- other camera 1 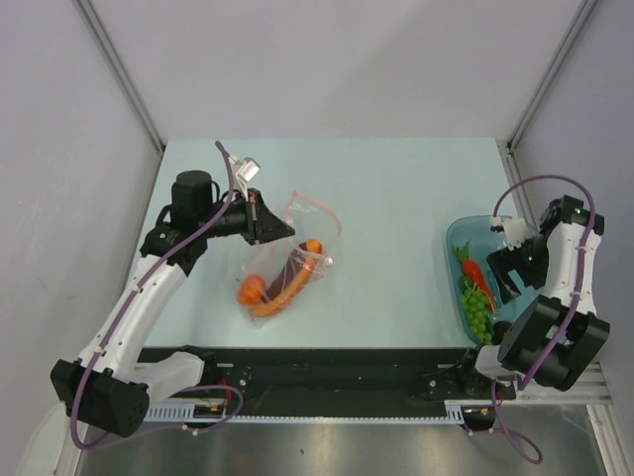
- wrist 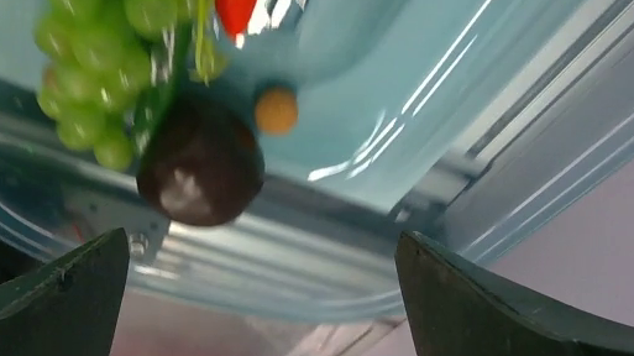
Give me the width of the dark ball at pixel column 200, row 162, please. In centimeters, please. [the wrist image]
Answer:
5.9
